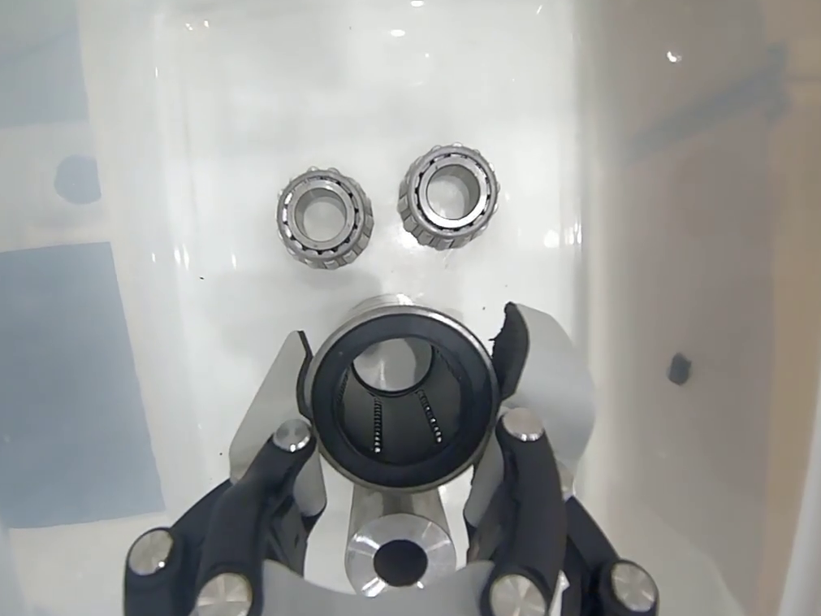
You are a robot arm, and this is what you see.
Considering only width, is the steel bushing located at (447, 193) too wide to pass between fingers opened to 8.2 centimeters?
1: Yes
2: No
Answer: 2
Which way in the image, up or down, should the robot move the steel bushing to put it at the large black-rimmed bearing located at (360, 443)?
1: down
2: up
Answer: 1
